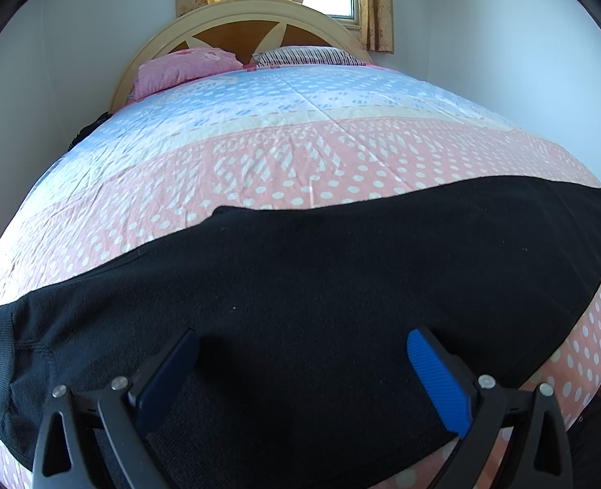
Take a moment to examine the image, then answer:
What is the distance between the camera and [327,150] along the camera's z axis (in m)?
0.263

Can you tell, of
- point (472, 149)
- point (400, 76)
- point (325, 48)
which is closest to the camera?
point (472, 149)

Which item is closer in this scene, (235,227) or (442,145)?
(235,227)

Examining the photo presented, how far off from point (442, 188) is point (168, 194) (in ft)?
0.830

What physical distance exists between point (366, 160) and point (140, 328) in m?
0.242

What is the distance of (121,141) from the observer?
1.347 ft

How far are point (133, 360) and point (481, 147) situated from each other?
1.454 ft

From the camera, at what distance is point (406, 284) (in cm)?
12.2

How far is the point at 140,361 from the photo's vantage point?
96 millimetres

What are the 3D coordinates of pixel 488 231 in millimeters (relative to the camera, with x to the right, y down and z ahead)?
(136, -11, 144)

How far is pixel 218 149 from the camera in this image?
0.926ft

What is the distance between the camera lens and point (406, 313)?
4.38 inches

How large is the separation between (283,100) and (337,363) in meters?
0.494

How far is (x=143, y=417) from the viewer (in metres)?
0.050

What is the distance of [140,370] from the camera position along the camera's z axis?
6.5 cm

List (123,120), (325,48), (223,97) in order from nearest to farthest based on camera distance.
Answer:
(223,97) → (123,120) → (325,48)

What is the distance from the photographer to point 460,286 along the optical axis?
0.386 ft

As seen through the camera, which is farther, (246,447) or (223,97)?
(223,97)

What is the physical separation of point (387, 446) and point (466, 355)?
0.057m

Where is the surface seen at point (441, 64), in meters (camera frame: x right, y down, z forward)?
(1.217, -1.585, 1.491)

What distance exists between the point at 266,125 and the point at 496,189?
0.304m

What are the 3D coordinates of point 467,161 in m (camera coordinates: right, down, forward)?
(0.196, -0.100, 0.235)

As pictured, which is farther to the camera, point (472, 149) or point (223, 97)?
point (223, 97)
